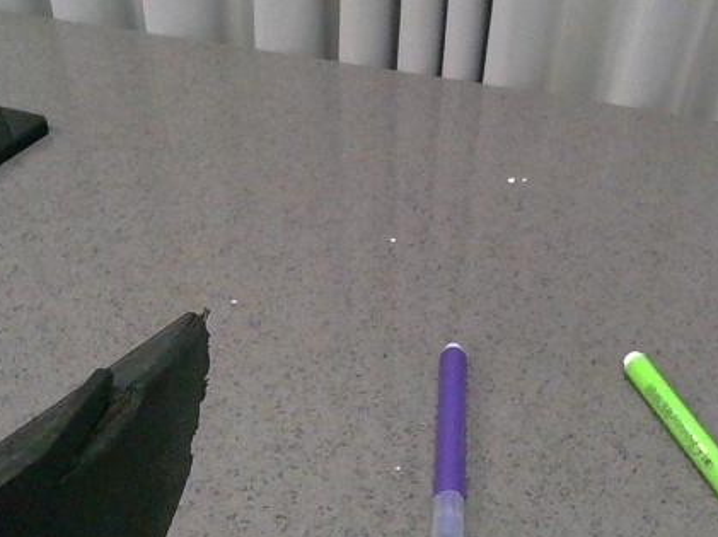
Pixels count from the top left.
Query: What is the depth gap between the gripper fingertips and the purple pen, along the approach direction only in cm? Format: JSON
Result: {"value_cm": 13.4}
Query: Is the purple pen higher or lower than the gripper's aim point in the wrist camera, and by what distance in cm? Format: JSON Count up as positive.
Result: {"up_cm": -21.3}
